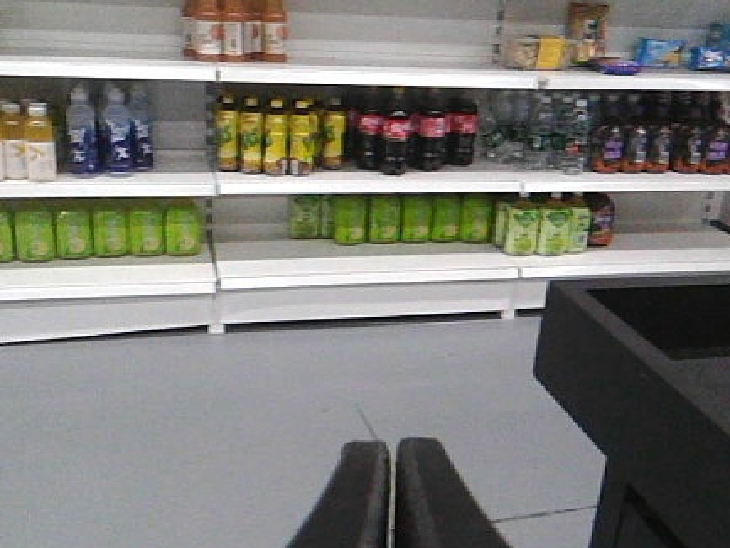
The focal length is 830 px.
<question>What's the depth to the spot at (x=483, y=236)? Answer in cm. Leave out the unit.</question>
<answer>272.2</answer>
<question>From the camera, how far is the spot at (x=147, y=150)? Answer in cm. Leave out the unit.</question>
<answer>235.2</answer>
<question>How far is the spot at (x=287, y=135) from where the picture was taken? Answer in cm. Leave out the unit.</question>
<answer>237.0</answer>
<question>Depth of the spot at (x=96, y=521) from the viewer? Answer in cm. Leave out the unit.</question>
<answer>159.0</answer>
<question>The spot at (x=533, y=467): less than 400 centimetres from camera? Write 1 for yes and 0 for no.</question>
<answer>1</answer>
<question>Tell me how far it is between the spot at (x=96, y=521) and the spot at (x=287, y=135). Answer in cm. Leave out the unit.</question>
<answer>119.5</answer>
